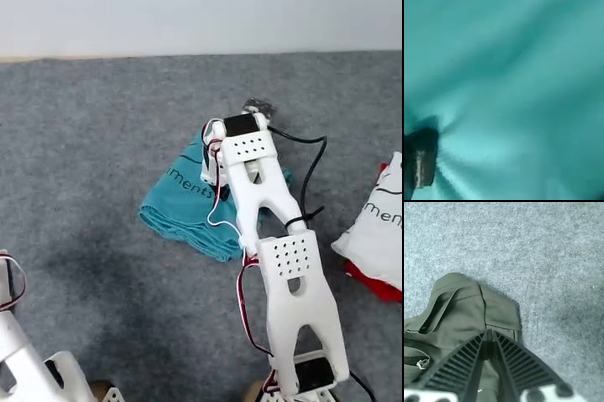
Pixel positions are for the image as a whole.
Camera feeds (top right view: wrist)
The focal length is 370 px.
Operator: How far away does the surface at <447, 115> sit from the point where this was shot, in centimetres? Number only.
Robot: 11.5
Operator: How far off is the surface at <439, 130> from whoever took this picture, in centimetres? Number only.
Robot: 11.7
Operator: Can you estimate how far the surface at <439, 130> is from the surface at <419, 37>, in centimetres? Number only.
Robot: 3.2
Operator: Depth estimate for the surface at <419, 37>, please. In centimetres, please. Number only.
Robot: 10.2
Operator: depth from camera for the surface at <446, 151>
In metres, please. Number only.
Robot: 0.119
